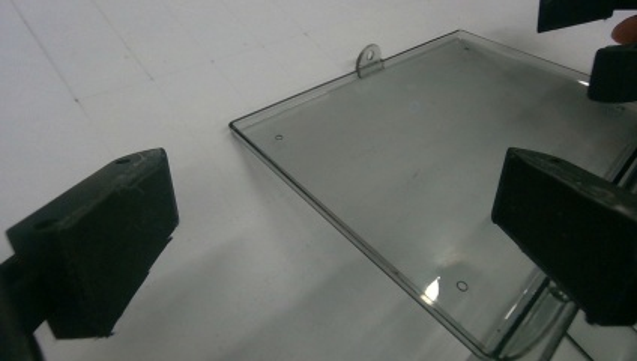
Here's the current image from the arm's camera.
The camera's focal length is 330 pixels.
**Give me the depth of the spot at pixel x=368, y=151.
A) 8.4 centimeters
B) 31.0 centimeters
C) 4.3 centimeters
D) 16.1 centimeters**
D) 16.1 centimeters

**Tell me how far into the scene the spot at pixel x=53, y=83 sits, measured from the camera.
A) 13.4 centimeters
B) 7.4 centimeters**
A) 13.4 centimeters

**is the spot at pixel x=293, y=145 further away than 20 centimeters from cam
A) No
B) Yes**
A) No

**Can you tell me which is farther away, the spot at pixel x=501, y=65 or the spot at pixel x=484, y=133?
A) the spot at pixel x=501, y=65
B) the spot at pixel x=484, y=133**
A) the spot at pixel x=501, y=65

